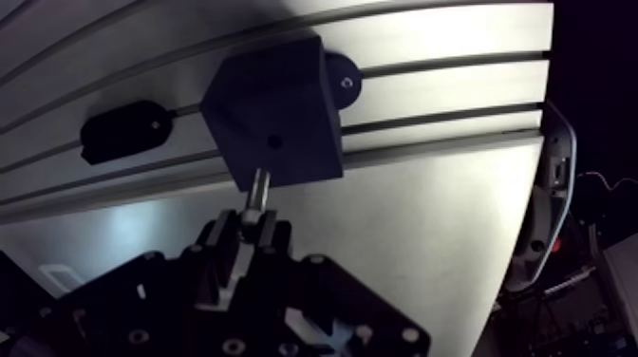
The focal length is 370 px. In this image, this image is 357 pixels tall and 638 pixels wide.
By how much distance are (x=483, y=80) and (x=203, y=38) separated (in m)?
0.219

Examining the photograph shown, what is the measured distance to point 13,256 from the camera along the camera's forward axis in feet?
1.535

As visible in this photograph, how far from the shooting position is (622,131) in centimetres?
131.9

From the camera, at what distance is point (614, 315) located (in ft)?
4.548

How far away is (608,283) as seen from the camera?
1647 mm

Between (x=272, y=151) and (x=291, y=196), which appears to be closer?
(x=272, y=151)

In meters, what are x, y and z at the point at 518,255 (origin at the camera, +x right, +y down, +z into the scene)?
(0.260, 0.086, 0.407)

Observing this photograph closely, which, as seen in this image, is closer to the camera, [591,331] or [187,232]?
[187,232]

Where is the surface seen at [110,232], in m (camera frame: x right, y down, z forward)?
(-0.254, 0.054, 0.398)

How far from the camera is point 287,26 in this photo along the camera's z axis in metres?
0.242

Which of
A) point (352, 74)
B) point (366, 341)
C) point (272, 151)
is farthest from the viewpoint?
point (352, 74)

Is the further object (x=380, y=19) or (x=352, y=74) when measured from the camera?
(x=352, y=74)

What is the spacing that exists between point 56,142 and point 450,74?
1.266 ft

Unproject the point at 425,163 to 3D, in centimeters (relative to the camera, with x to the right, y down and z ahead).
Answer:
(9.7, -2.2, 30.8)

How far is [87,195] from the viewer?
14.51 inches

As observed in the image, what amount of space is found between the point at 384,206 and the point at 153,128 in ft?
0.741

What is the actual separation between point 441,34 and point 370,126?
9.9cm

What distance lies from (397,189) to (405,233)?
67mm

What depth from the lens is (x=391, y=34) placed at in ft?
0.786

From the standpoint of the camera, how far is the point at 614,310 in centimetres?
143.0

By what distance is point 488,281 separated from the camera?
44.4 cm

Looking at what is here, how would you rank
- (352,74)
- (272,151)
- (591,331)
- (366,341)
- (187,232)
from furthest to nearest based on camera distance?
(591,331) → (187,232) → (352,74) → (272,151) → (366,341)

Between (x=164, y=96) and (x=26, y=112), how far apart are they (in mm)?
175
